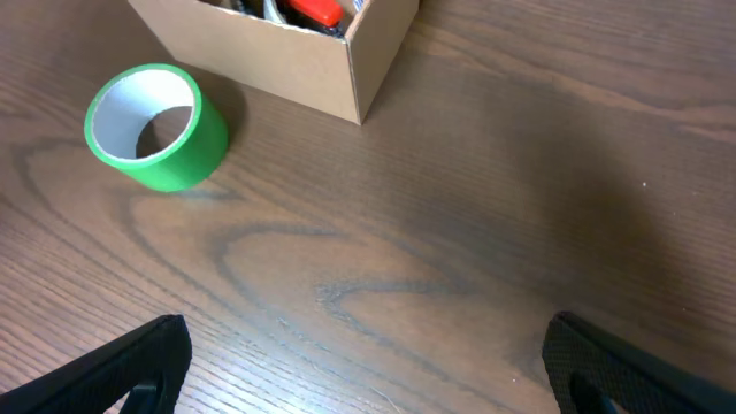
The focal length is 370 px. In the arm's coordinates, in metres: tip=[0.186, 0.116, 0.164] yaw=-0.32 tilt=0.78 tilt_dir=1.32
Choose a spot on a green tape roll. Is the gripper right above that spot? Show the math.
Green tape roll: at (154, 87)
Spot straight below the gripper: (382, 340)
Offset right in the picture: about -0.185 m
Offset up in the picture: about 0.192 m
Picture right, in the arm's axes = (cos(yaw), sin(yaw)) = (cos(-0.32), sin(-0.32)) = (0.949, -0.315)
Picture up, in the arm's axes = (-sin(yaw), cos(yaw)) = (0.315, 0.949)
Move = offset right * picture right + offset up * picture up = -0.185 * (0.949, -0.315) + 0.192 * (0.315, 0.949) = (-0.115, 0.240) m
Target = tip + move = (0.186, 0.116) + (-0.115, 0.240) = (0.071, 0.356) m
Length of the move = sqrt((-0.115)^2 + 0.240^2) = 0.266 m
Lined up (within 0.02 m)? 0.266 >= 0.02, so no
